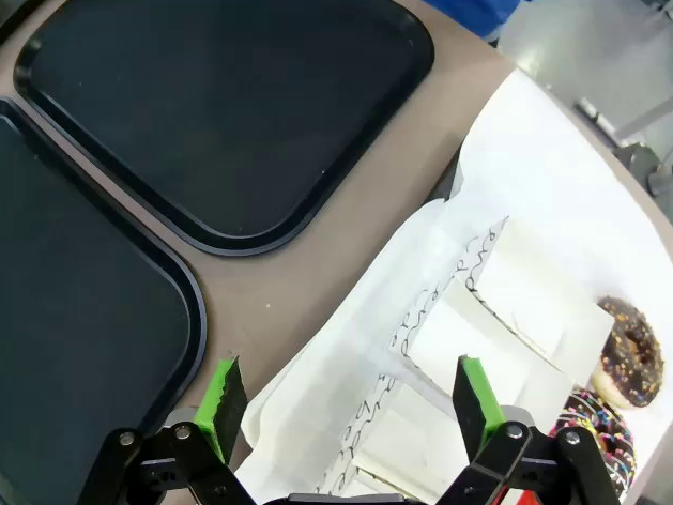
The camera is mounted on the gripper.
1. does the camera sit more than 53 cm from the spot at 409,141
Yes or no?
No.
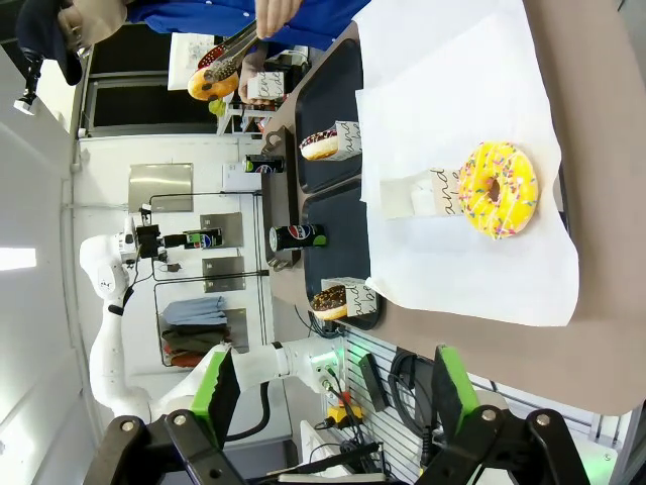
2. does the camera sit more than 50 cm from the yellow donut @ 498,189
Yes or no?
No.
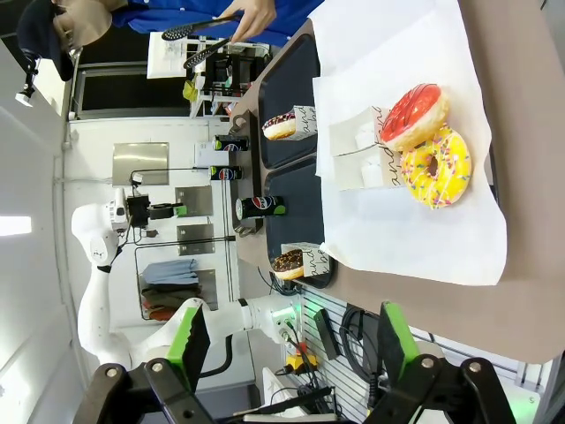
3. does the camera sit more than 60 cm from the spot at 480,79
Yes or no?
No.
